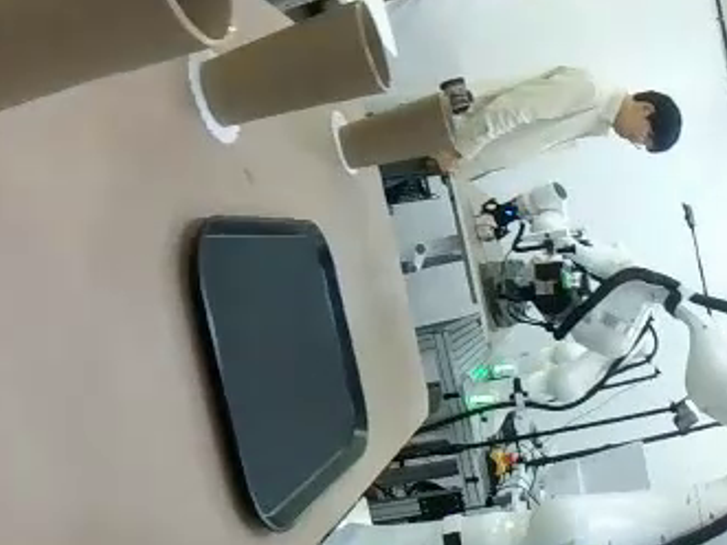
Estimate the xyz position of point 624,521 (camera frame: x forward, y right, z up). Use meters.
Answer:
(0.967, 0.342, -0.322)

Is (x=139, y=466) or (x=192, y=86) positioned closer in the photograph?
(x=139, y=466)

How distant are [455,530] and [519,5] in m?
3.09

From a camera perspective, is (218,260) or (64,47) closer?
(64,47)

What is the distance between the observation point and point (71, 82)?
1.118 ft

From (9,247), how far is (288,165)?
54.1cm

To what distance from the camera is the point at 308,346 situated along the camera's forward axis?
839mm

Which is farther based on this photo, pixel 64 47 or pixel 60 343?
pixel 60 343

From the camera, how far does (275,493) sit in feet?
2.20

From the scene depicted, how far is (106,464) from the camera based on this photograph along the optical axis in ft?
1.49

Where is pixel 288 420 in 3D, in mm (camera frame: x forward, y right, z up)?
(737, -70, -139)

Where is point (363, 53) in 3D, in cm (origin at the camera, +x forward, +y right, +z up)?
(65.2, 0.0, 18.3)

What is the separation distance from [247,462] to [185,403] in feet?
0.31

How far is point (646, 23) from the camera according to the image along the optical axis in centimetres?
355.3

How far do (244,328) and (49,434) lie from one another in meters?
0.29

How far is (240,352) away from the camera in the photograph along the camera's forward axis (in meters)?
0.67

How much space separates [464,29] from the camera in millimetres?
3648

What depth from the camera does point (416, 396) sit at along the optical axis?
1.32m

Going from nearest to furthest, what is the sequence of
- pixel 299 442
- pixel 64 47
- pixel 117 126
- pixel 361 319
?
pixel 64 47 → pixel 117 126 → pixel 299 442 → pixel 361 319

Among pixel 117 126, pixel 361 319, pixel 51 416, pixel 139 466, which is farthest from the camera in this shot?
pixel 361 319

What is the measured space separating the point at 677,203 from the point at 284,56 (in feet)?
11.09

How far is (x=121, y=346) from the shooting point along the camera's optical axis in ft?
1.65

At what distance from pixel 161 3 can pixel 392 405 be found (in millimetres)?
910
